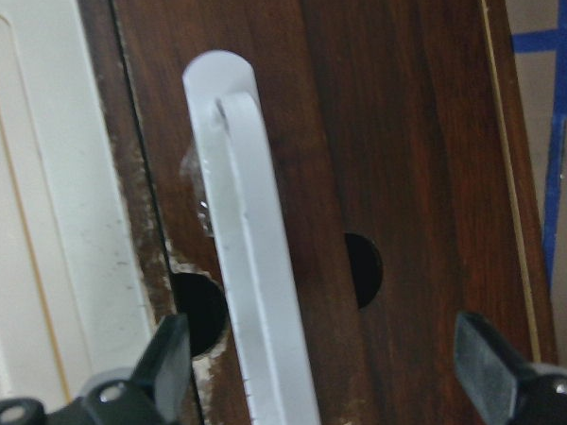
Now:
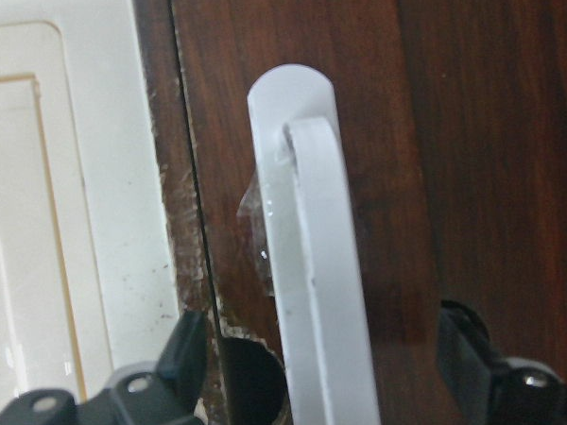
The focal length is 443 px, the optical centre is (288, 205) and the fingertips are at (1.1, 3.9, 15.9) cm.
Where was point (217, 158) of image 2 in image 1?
[160, 128]
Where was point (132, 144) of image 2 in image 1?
[83, 120]
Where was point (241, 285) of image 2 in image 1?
[186, 230]
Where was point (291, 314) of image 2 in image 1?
[229, 249]
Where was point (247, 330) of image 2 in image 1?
[193, 265]
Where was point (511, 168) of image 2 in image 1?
[393, 130]
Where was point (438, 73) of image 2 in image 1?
[335, 56]
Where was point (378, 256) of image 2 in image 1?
[295, 201]
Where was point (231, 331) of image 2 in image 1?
[179, 268]
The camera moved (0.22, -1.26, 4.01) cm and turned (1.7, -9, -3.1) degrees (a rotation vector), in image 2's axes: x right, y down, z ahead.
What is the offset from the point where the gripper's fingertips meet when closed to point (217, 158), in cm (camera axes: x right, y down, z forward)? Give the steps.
Match in image 1: (160, 128)
Lens distortion: small
Corrected for the turn = (160, 128) rotated by (-1.7, 9, 3.1) degrees = (237, 139)
Shift in x = 237 - 217 = 20 px
Pixels from centre = 237 - 288 = -51 px
Depth = (focal length * move right - pixels from centre * move ahead) / shift = (443 * 0.22 - (-51) * 4.01) / 20 = (97.46 - (-204.51)) / 20 = 301.97 / 20 = 15.1 cm
Right of the camera = (x - centre x) * depth / focal length = (217 - 288) * 15.1 / 443 = -2.4 cm
Down from the camera = (y - centre y) * depth / focal length = (158 - 205) * 15.1 / 443 = -1.6 cm
Offset = (right, down, depth) - fingertips = (-2.4, -1.6, 15.1) - (1.1, 3.9, 15.9) = (-3.5, -5.5, -0.8) cm
Would the fingertips close on that exact spot? no
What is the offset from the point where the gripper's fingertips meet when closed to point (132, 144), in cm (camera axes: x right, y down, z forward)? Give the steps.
Match in image 1: (83, 120)
Lens distortion: small
Corrected for the turn = (83, 120) rotated by (-1.7, 9, 3.1) degrees = (167, 129)
Shift in x = 167 - 132 = 35 px
Pixels from centre = 167 - 288 = -121 px
Depth = (focal length * move right - pixels from centre * move ahead) / shift = (443 * 0.22 - (-121) * 4.01) / 35 = (97.46 - (-485.21)) / 35 = 582.67 / 35 = 16.6 cm
Right of the camera = (x - centre x) * depth / focal length = (132 - 288) * 16.6 / 443 = -5.8 cm
Down from the camera = (y - centre y) * depth / focal length = (144 - 205) * 16.6 / 443 = -2.3 cm
Offset = (right, down, depth) - fingertips = (-5.8, -2.3, 16.6) - (1.1, 3.9, 15.9) = (-6.9, -6.2, 0.7) cm
Would the fingertips close on that exact spot? no
